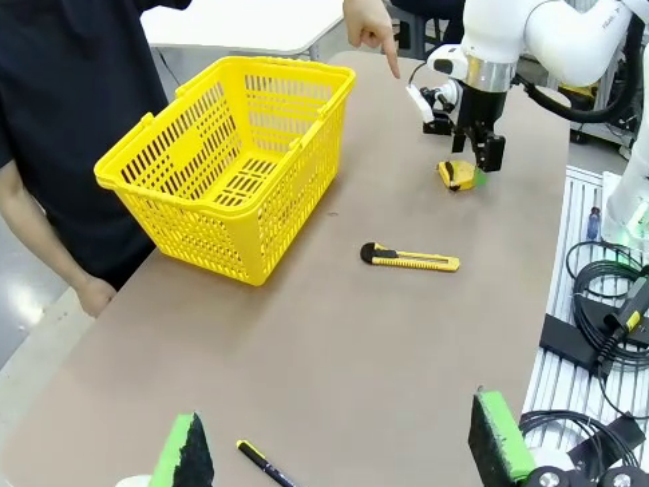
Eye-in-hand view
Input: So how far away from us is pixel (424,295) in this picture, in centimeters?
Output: 66.0
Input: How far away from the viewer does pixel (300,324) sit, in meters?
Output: 0.642
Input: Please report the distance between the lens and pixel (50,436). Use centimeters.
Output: 54.0
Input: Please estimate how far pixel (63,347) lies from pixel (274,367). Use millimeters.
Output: 1435
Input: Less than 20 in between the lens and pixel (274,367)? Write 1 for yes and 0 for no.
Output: 0
